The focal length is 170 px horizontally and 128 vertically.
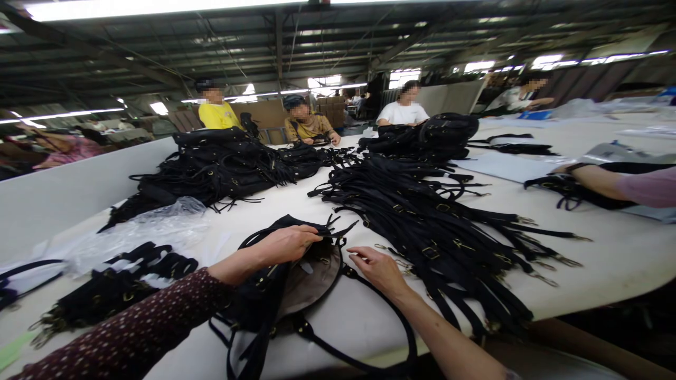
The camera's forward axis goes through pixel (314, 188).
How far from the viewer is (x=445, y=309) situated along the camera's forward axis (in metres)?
0.324

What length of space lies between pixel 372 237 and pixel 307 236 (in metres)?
0.264

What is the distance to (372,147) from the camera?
3.704ft

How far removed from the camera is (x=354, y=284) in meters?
0.389

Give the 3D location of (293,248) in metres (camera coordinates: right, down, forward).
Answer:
(-0.036, 0.139, 0.297)

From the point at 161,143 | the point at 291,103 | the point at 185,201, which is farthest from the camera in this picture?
the point at 291,103

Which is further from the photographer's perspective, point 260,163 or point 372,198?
point 260,163

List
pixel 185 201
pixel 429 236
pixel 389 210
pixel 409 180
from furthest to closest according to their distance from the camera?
pixel 185 201 > pixel 409 180 > pixel 389 210 > pixel 429 236

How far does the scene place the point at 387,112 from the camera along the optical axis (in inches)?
71.09

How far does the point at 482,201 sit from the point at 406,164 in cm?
32.3

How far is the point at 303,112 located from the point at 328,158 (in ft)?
2.432

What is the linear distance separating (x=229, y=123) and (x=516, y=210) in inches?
79.89

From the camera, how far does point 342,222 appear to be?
1.922 feet

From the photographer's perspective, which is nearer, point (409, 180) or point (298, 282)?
point (298, 282)

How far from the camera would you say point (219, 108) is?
1536mm

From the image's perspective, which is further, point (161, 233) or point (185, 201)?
point (185, 201)

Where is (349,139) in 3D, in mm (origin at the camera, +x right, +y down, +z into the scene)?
(309, -566, 1456)

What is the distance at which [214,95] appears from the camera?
150.5cm

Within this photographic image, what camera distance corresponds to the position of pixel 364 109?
627.7cm

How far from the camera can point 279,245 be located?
28.7 cm

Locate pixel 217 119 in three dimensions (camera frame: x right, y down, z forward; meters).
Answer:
(-0.880, -0.846, 1.544)

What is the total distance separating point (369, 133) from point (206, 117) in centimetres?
149.2

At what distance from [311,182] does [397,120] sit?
5.269 ft
